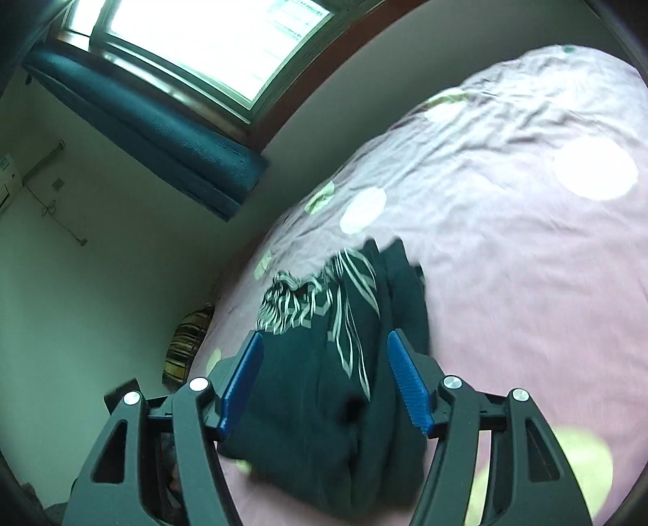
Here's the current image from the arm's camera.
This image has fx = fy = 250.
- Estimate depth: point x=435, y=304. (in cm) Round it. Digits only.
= 21
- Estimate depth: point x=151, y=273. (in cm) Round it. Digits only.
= 98
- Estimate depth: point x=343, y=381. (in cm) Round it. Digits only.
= 19
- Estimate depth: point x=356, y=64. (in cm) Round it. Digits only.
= 48
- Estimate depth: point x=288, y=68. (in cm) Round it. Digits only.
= 56
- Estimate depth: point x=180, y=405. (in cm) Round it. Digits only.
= 6
